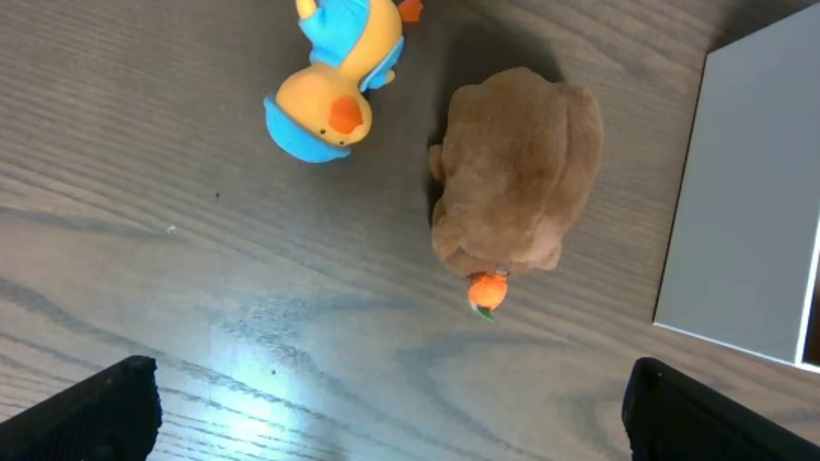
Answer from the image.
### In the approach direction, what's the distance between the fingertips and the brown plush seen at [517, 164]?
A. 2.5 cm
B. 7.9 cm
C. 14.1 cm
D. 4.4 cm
C

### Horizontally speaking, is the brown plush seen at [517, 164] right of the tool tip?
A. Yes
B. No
A

